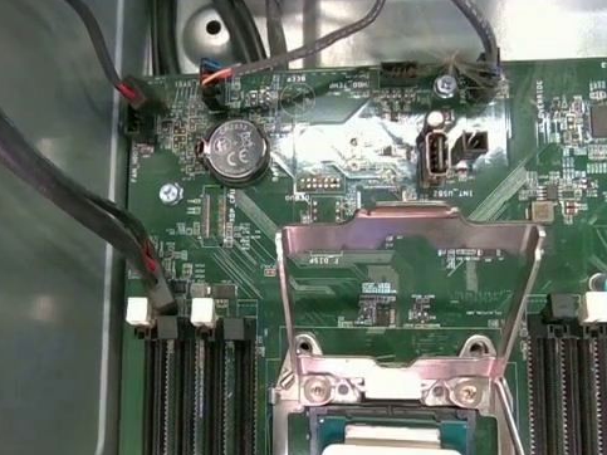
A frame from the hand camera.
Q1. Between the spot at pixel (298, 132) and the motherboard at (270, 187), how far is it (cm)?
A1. 2.1 centimetres or so.

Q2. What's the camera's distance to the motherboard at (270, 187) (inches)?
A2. 6.5 inches.

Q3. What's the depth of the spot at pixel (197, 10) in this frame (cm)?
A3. The camera is 19.2 centimetres from the spot at pixel (197, 10).

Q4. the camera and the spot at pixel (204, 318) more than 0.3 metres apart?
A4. no

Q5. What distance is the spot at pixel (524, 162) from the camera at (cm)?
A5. It's about 16.6 centimetres away.

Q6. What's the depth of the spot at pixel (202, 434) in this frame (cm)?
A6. The spot at pixel (202, 434) sits about 15.8 centimetres away.

